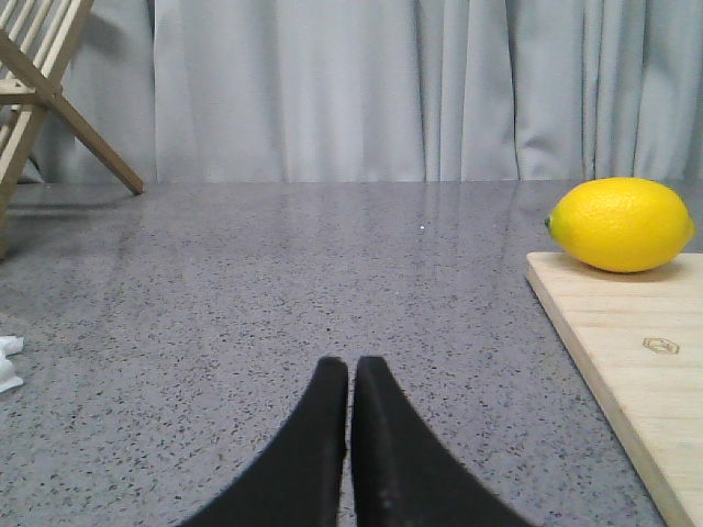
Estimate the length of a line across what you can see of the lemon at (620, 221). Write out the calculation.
Real size: about 6.3 cm
Endpoints: (620, 177), (620, 272)
Apparent size = 272 - 177 = 95 px
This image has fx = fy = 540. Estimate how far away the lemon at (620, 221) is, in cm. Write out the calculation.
Distance from the camera = focal length * real size / apparent size = 540 * 6.3 / 95 = 35.8 cm
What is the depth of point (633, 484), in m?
0.219
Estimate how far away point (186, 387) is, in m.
0.292
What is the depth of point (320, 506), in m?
0.065
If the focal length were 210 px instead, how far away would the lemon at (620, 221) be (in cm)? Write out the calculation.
Distance from the camera = focal length * real size / apparent size = 210 * 6.3 / 95 = 13.9 cm
